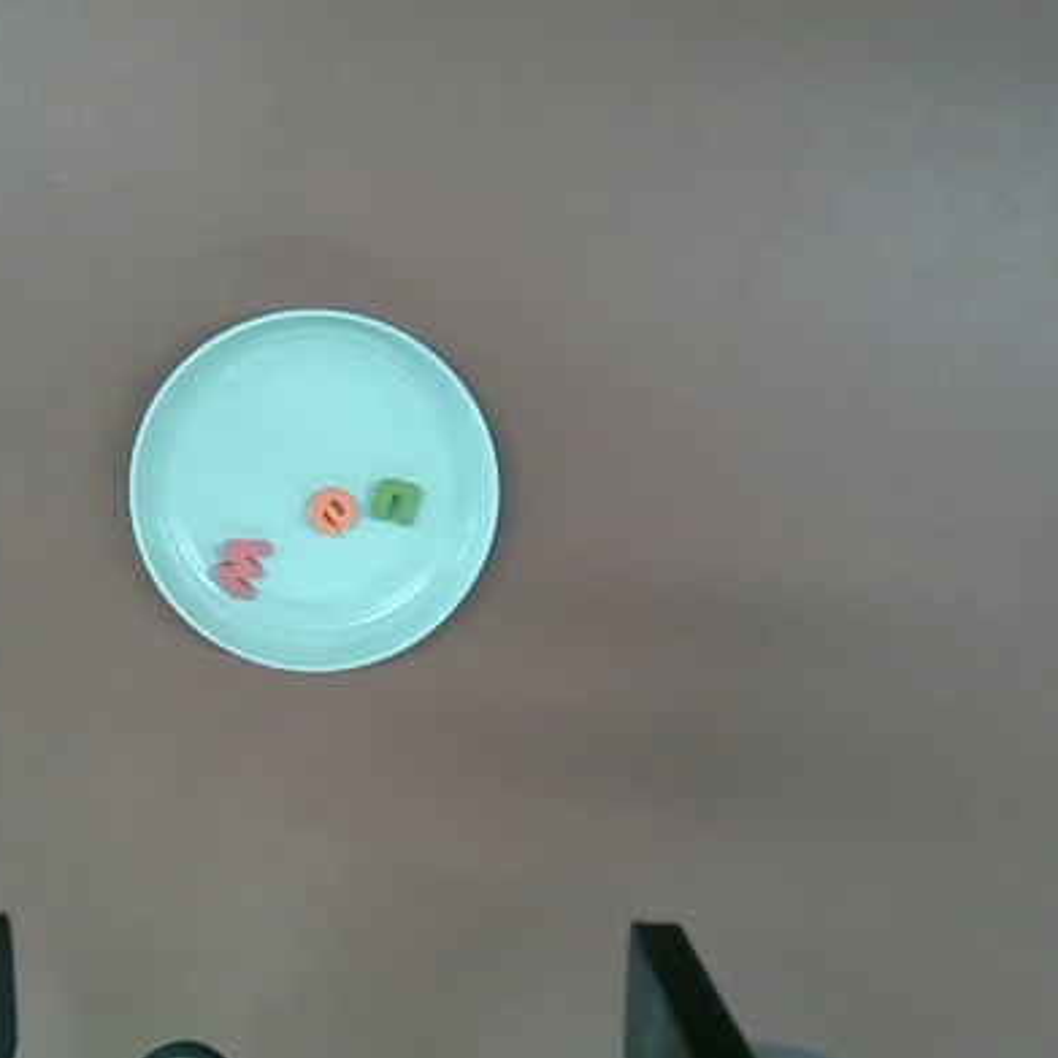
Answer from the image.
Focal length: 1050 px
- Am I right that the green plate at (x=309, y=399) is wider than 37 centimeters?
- No
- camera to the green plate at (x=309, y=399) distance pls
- Approximately 56.9 centimeters
